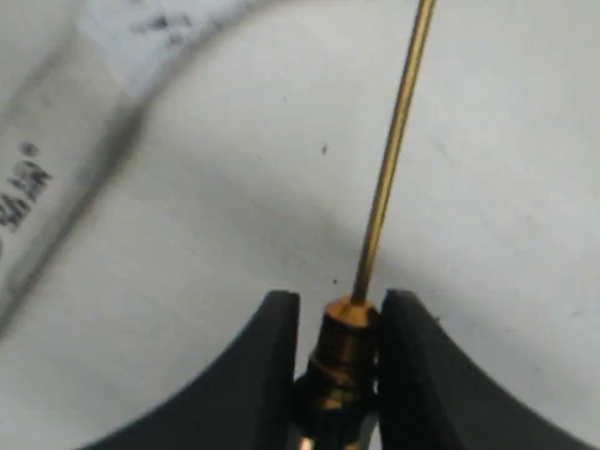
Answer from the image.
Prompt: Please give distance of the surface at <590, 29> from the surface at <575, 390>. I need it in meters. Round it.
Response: 0.10

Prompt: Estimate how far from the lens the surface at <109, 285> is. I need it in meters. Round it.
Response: 0.16

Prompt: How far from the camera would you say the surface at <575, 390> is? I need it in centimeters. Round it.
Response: 16

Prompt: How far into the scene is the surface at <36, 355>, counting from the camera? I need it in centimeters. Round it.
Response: 16

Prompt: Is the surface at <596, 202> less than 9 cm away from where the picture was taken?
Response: No.

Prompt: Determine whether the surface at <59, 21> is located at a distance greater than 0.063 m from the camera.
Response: Yes.

